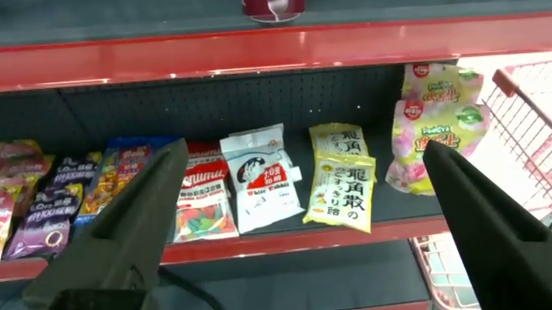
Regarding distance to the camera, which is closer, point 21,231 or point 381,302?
point 21,231

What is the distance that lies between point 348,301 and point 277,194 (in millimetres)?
476

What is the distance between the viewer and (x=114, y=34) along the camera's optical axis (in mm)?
301

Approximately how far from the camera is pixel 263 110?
751 millimetres

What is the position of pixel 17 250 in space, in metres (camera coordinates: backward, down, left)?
(-0.601, 0.185, 0.500)

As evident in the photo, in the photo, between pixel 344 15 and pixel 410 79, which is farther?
pixel 410 79

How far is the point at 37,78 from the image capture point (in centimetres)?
30.6

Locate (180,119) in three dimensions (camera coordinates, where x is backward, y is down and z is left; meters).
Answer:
(-0.747, -0.085, 0.229)

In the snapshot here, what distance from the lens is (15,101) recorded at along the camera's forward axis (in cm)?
68.0

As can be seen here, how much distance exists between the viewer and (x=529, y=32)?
0.323 m

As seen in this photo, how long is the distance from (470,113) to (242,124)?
1.611ft

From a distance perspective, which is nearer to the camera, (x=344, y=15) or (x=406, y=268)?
(x=344, y=15)

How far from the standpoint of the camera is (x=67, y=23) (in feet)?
1.070

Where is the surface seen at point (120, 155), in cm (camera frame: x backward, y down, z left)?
(-71.8, 0.3, 35.9)

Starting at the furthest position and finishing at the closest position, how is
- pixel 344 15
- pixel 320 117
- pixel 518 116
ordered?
pixel 320 117 > pixel 518 116 > pixel 344 15

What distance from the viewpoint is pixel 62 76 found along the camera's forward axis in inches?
12.03

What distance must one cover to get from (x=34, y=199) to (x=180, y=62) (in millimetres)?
613

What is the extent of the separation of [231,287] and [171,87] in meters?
0.604

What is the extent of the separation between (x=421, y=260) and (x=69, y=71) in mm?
1000

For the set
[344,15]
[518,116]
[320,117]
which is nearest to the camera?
[344,15]

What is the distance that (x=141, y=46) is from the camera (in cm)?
29.9

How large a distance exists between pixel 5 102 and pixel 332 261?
0.931 metres

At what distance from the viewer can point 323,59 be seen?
1.037 feet
